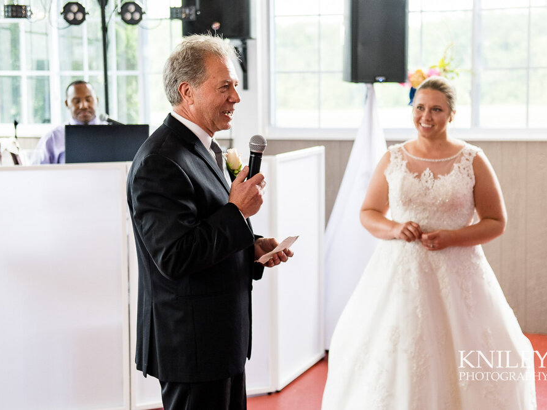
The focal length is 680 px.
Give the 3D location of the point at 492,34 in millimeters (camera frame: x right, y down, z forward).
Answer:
(1565, -1218, 4857)

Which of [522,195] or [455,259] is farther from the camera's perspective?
[522,195]

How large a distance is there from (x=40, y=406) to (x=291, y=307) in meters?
1.44

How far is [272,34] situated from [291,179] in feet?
5.90

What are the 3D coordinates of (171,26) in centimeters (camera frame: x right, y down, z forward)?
(-85, -148, 564)

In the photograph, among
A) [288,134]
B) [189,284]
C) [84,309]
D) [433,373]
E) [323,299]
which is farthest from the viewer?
[288,134]

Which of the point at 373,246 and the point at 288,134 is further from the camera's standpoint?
the point at 288,134

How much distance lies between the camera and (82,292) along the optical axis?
333 centimetres

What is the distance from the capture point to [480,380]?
2791 mm

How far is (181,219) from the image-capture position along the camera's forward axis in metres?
1.75

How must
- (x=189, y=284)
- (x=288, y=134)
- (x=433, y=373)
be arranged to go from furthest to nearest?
(x=288, y=134)
(x=433, y=373)
(x=189, y=284)

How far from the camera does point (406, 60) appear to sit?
433 centimetres

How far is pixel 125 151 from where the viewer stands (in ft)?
11.8

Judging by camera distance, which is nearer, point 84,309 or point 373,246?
point 84,309

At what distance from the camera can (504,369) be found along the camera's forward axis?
279 cm

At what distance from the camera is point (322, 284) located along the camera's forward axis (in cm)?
435

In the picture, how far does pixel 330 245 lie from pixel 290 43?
5.75 ft

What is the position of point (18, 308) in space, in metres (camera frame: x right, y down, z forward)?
(-1.21, 0.49, 3.25)

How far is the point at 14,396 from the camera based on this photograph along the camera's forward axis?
3.30 metres

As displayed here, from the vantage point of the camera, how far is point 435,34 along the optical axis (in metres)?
4.96

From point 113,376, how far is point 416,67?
10.1 ft

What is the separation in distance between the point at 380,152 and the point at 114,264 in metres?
1.93

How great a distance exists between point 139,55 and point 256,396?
318 centimetres
